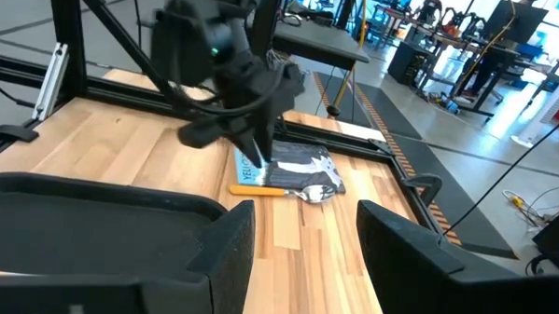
- Find the depth of the packet seen at x=293, y=167. (in metres) Tell me briefly.
- Looks like 0.638 m.
- Say the depth of the point at x=467, y=108. (in metres) Tell me briefly.
- Roughly 4.311 m.
- What is the depth value of the point at x=289, y=141 (metres)? Tell me briefly.
- Estimated at 0.726 m.
